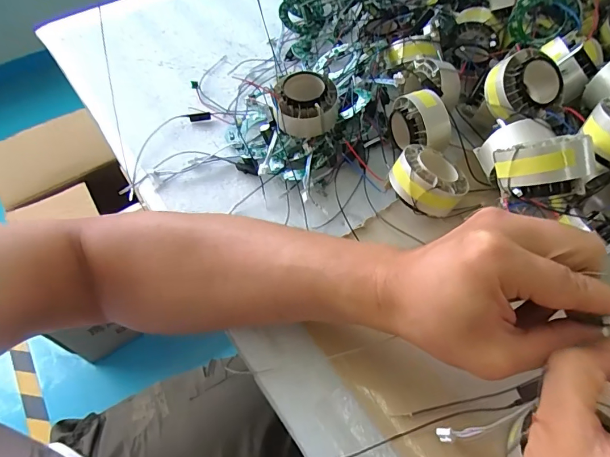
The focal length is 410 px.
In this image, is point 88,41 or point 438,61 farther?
point 88,41

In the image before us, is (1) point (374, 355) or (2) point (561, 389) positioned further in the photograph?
(1) point (374, 355)

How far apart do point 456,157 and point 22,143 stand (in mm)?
1212

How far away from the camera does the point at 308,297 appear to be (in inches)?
10.46

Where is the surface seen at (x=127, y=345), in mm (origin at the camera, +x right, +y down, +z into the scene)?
(-477, 315, 1141)

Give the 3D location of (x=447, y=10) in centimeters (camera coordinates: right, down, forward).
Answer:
(17.0, -26.0, 46.4)

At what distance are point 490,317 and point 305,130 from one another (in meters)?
0.262

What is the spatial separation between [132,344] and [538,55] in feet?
3.743

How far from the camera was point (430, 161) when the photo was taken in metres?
0.356

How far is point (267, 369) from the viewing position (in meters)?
0.314

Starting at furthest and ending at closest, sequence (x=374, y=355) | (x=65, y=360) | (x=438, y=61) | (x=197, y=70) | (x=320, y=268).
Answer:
(x=65, y=360)
(x=197, y=70)
(x=438, y=61)
(x=374, y=355)
(x=320, y=268)

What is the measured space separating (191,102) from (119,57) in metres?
0.162

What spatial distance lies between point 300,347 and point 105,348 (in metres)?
0.990

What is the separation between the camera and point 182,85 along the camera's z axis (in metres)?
0.525

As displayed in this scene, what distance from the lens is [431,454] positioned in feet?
0.882

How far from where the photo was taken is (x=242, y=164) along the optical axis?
426 mm

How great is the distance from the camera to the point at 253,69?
0.533 meters

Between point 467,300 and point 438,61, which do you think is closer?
point 467,300

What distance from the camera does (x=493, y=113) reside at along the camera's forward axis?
1.224ft

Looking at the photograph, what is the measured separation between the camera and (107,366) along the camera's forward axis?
1.140 m

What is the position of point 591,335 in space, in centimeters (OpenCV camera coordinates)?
(15.4, 5.7, 21.3)

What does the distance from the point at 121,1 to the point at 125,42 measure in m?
0.128

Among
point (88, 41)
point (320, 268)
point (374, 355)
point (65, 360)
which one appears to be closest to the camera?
point (320, 268)
